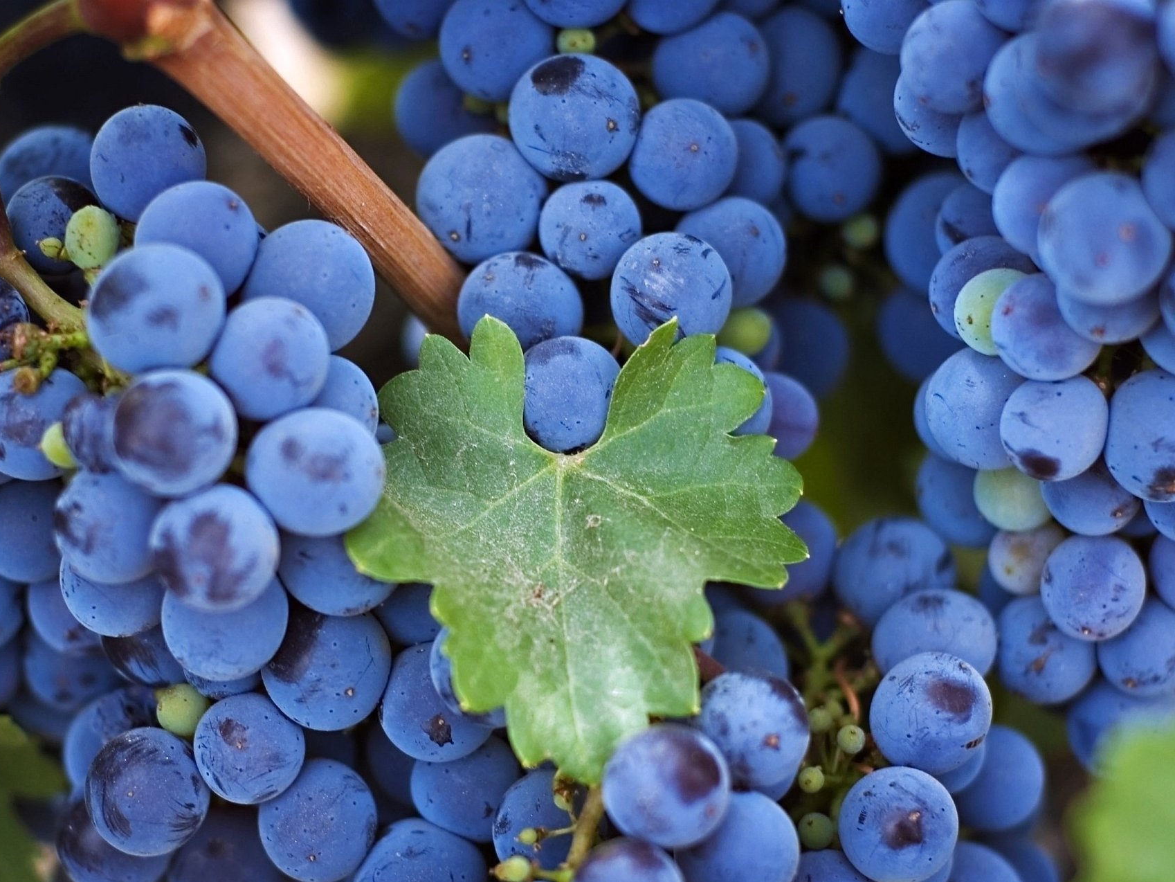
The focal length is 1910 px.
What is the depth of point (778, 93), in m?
0.249
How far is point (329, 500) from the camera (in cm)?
19.6
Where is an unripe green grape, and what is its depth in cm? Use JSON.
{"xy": [981, 307], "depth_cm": 21.5}
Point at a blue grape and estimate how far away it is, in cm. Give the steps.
Location: (156, 309)
Opposite edges: (87, 333), (220, 284)
Size in the image = sqrt((220 - 87)^2 + (333 - 284)^2) = 142 px
Physical size ≈ 1.4 cm
Distance from the camera = focal length * physical size / size in the image = 1910 * 1.4 / 142 = 18.8 cm
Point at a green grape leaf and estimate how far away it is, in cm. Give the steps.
Location: (575, 534)
Opposite edges: (387, 482), (782, 581)
Size in the image = sqrt((782 - 387)^2 + (581 - 482)^2) = 407 px
Physical size ≈ 4.6 cm
Distance from the camera = focal length * physical size / size in the image = 1910 * 4.6 / 407 = 21.6 cm
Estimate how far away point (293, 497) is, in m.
0.196
